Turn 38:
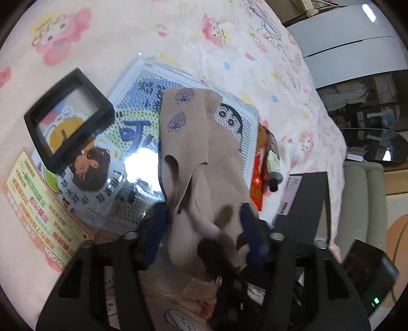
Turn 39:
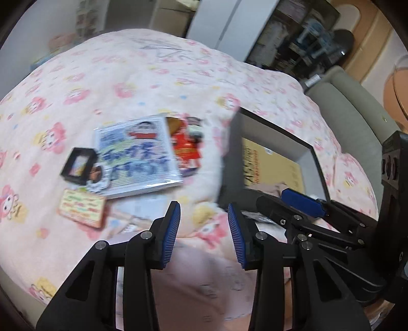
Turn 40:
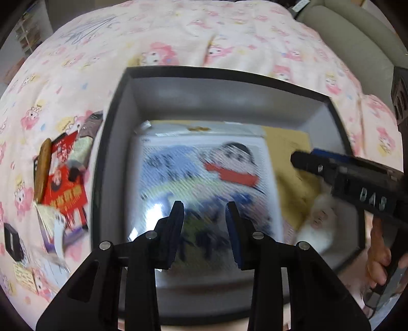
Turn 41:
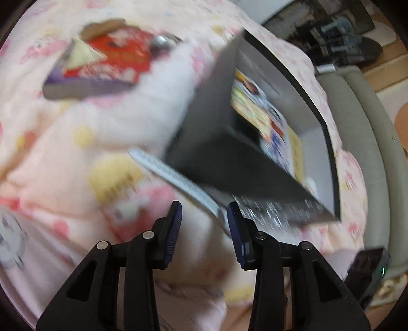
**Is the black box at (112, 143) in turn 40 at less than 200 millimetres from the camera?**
Yes

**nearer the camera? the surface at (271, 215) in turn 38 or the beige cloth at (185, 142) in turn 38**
beige cloth at (185, 142) in turn 38

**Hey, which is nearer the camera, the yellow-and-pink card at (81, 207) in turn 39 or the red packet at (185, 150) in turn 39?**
yellow-and-pink card

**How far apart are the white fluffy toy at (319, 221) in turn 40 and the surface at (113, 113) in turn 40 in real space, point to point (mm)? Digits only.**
274

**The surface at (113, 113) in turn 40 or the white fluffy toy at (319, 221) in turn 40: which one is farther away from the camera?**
white fluffy toy at (319, 221) in turn 40

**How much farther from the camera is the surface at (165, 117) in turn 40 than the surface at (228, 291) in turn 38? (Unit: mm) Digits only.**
144

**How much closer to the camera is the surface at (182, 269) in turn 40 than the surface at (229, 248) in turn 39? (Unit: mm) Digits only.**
117

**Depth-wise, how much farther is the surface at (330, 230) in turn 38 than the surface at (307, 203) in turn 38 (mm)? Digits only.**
85

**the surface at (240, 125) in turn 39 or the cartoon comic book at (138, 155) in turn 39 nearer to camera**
cartoon comic book at (138, 155) in turn 39

